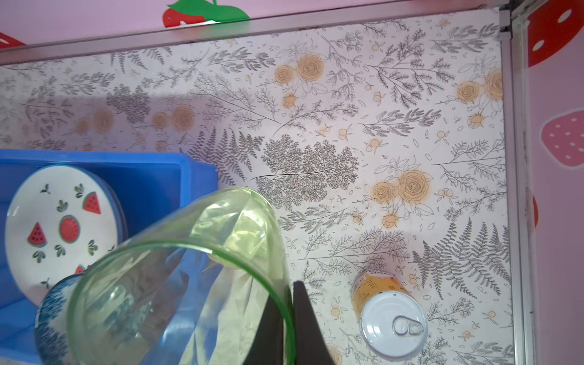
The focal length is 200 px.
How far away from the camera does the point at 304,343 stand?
0.061 metres

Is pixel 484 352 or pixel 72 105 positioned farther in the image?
pixel 72 105

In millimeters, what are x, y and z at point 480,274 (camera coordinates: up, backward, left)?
(-123, -280, -262)

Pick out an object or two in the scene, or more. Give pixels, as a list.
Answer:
- green glass tumbler (176, 277)

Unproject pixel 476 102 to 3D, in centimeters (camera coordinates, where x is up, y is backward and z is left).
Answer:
(9.7, -28.3, -26.0)

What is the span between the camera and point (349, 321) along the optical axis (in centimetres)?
29.9

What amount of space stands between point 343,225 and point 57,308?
0.342 metres

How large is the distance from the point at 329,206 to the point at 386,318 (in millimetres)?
142

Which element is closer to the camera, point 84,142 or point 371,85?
point 371,85

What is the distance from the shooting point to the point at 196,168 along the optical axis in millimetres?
242

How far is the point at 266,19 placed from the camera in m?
0.333

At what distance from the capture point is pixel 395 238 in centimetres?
29.3

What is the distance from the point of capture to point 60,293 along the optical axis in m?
0.215

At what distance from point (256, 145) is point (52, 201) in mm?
331

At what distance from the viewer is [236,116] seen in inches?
12.74

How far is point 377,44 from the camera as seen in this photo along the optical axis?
300 millimetres

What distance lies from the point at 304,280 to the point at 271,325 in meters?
0.262
